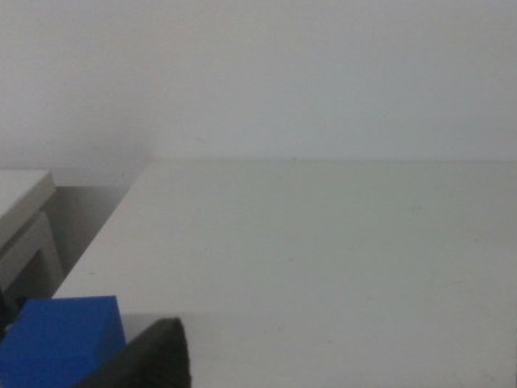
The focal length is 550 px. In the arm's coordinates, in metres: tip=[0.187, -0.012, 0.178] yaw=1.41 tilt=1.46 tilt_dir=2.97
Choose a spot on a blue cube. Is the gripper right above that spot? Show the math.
Blue cube: at (58, 354)
Spot straight below the gripper: below the image
Error right in the image ≈ -0.149 m
Error up in the image ≈ 0.133 m
Image right, in the arm's axes = (cos(yaw), sin(yaw)) = (cos(1.41), sin(1.41)) = (0.160, 0.987)
Image up, in the arm's axes = (-sin(yaw), cos(yaw)) = (-0.987, 0.160)
Move = error right × image right + error up × image up = -0.149 × (0.160, 0.987) + 0.133 × (-0.987, 0.160) = (-0.155, -0.126) m
New position = tip + move = (0.187, -0.012) + (-0.155, -0.126) = (0.032, -0.138) m
Length of the move = √((-0.155)² + (-0.126)²) = 0.200 m
Lined up (within 0.02 m)? 0.200 ≥ 0.02, so no
